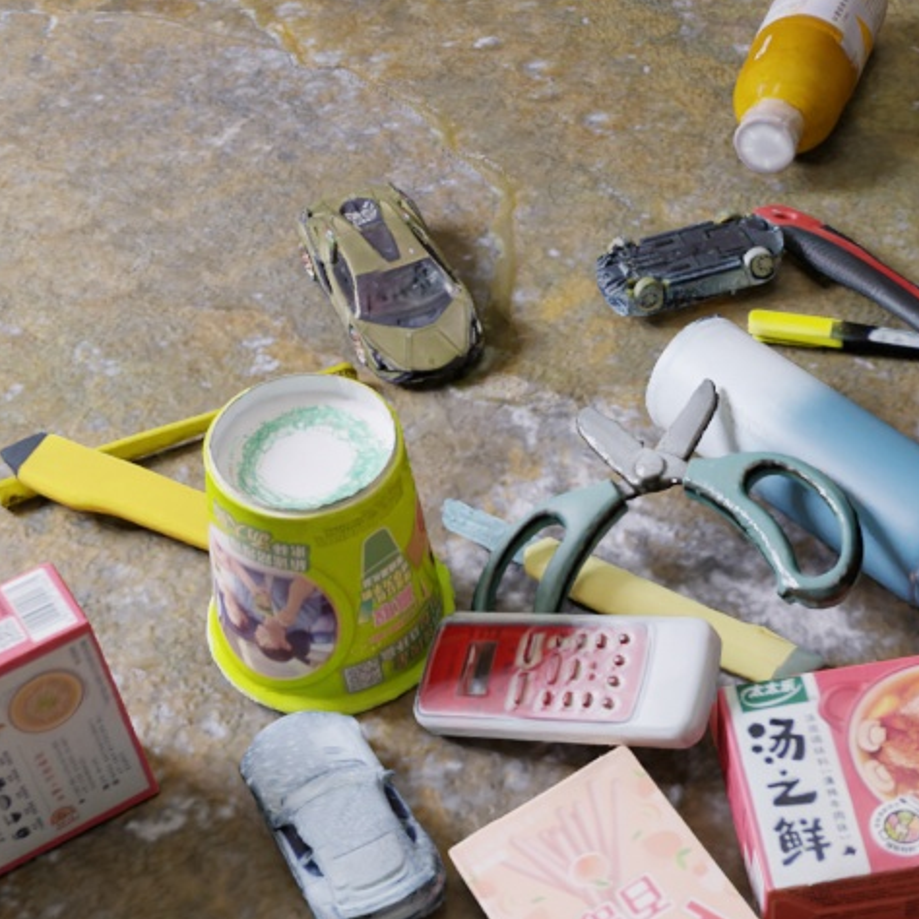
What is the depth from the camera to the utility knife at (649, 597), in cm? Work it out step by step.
Edges: (441, 517), (811, 672)
True size across the line of sight ≈ 18.3 cm
Size in the image = √((811 - 441)² + (672 - 517)²) = 401 px
Focal length ≈ 1780 px
Depth = focal length · true size / size in the image = 1780 · 18.3 / 401 = 81.2 cm
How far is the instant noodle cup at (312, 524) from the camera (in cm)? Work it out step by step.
Edges: (323, 373), (323, 710)
True size across the line of sight ≈ 14.5 cm
Size in the image = 710 - 373 = 337 px
Depth = focal length · true size / size in the image = 1780 · 14.5 / 337 = 76.6 cm
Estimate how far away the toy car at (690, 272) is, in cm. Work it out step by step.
Edges: (598, 286), (785, 246)
True size across the line of sight ≈ 10.4 cm
Size in the image = √((785 - 598)² + (286 - 246)²) = 191 px
Depth = focal length · true size / size in the image = 1780 · 10.4 / 191 = 96.9 cm
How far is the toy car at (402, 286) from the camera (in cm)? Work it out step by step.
Edges: (342, 196), (442, 382)
True size across the line of sight ≈ 11.5 cm
Size in the image = √((442 - 342)² + (382 - 196)²) = 211 px
Depth = focal length · true size / size in the image = 1780 · 11.5 / 211 = 97.0 cm
